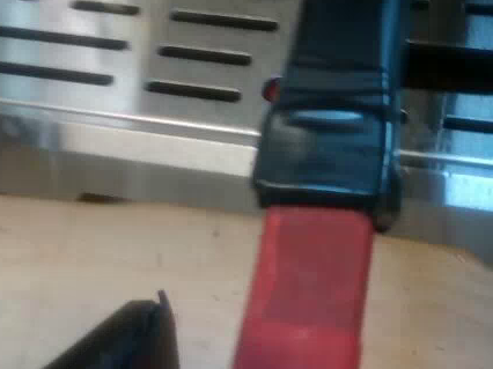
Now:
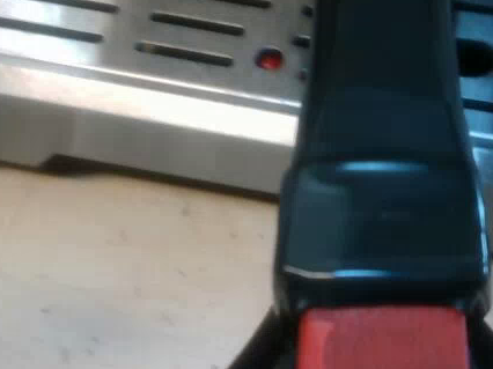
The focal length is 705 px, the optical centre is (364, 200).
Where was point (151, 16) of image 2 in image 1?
[159, 51]
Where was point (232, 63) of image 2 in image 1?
[240, 97]
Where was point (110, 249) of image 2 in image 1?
[147, 276]
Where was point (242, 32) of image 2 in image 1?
[249, 62]
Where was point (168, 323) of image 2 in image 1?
[204, 350]
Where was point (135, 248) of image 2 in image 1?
[170, 274]
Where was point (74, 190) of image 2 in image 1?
[110, 217]
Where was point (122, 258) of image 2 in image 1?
[158, 286]
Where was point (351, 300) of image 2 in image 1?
moved
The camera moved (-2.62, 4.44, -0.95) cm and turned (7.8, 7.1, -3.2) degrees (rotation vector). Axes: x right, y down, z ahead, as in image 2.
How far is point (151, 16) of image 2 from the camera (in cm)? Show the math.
Same point in image 1: (159, 51)
Lens distortion: small
Without the rotation = (159, 51) rotated by (-7.8, -7.1, 3.2) degrees = (72, 131)
Shift in y = 131 - 16 = 115 px
Pixels from centre = 131 - 200 = -69 px
Depth = (focal length × move down - pixels from centre × move ahead) / shift = (705 × 4.44 - (-69) × (-0.95)) / 115 = (3130.2 - 65.55) / 115 = 3064.65 / 115 = 26.6 cm
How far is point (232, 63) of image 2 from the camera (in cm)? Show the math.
Same point in image 1: (240, 97)
Lens distortion: small
Without the rotation = (240, 97) rotated by (-7.8, -7.1, 3.2) degrees = (153, 183)
Shift in y = 183 - 63 = 120 px
Pixels from centre = 183 - 200 = -17 px
Depth = (focal length × move down - pixels from centre × move ahead) / shift = (705 × 4.44 - (-17) × (-0.95)) / 120 = (3130.2 - 16.15) / 120 = 3114.05 / 120 = 26.0 cm
